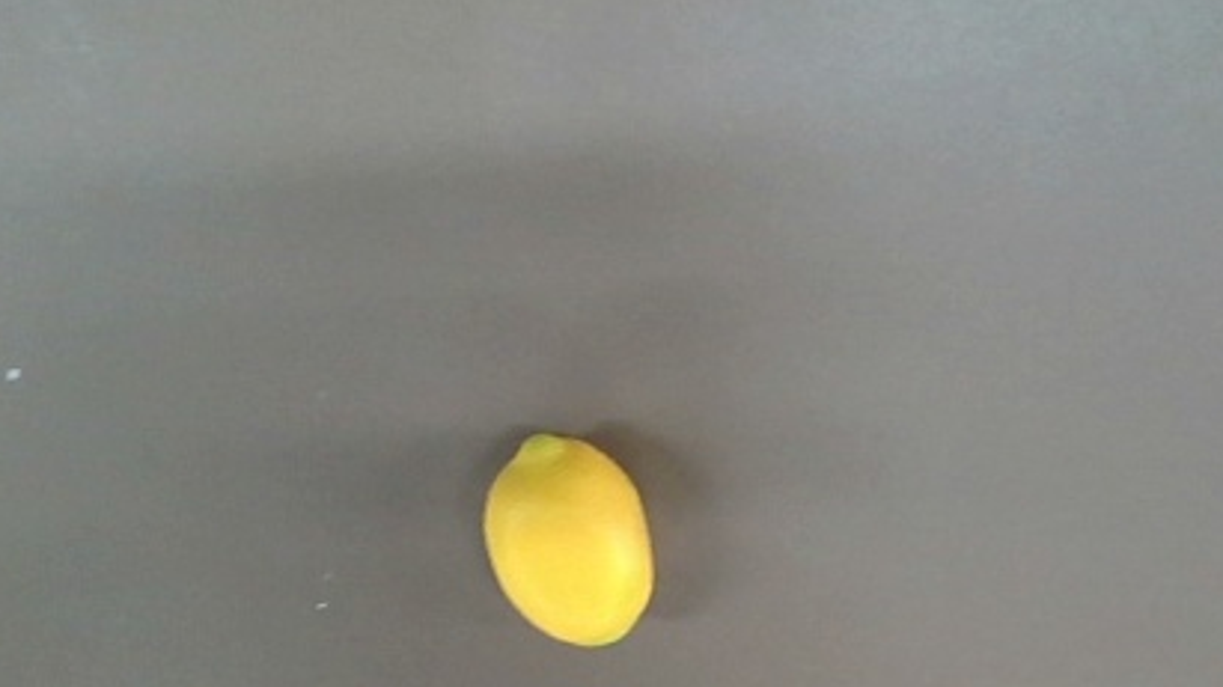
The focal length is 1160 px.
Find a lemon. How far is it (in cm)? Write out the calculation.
Position in the image: (572, 545)
Endpoints: (547, 436), (588, 643)
Apparent size = sqrt((588 - 547)^2 + (643 - 436)^2) = 211 px
True size: about 8.4 cm
Distance from the camera = focal length * true size / apparent size = 1160 * 8.4 / 211 = 46.2 cm
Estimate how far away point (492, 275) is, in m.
0.46
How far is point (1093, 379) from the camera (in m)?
0.47
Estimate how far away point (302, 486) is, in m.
0.50
